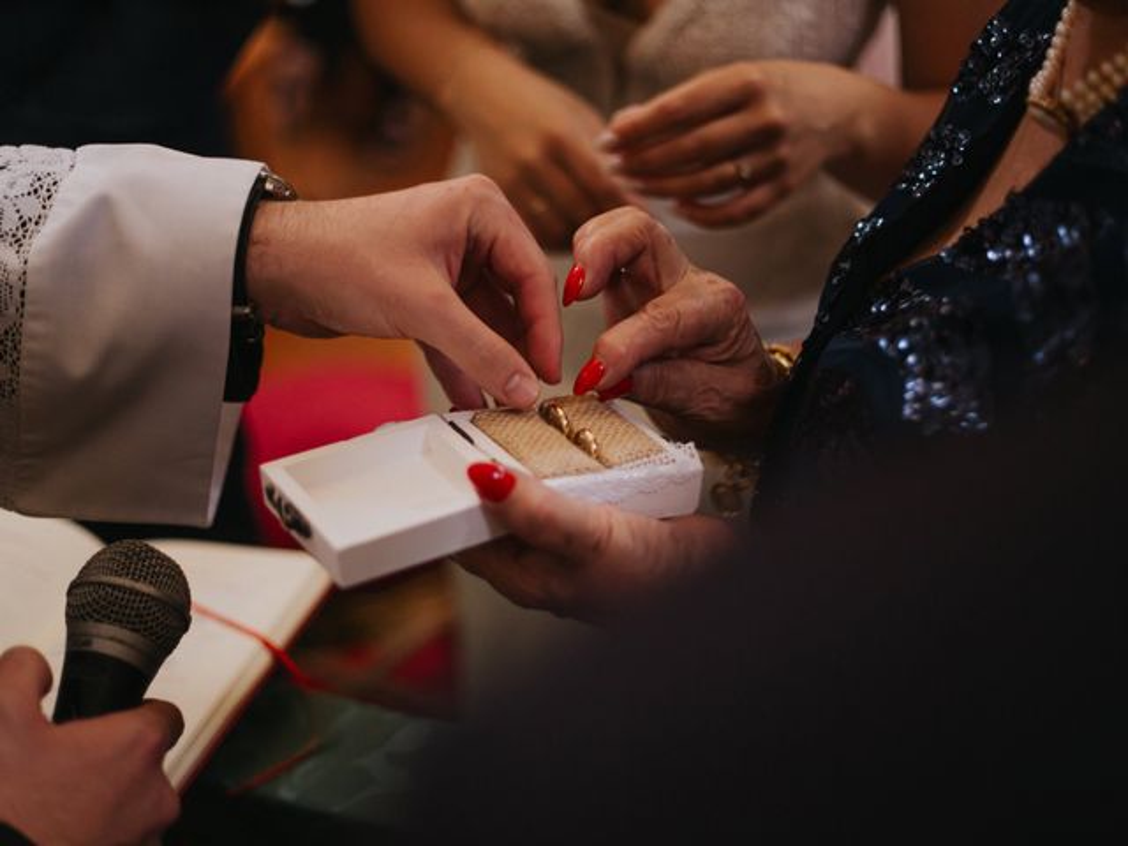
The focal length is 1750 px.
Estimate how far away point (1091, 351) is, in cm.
58.7
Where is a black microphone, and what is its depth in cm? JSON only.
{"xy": [120, 628], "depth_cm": 63.8}
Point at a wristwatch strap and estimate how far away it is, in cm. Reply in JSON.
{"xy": [242, 302], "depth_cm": 70.8}
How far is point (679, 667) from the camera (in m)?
0.446
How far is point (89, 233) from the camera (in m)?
0.683
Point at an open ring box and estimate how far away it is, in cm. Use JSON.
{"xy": [437, 496], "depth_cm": 65.6}
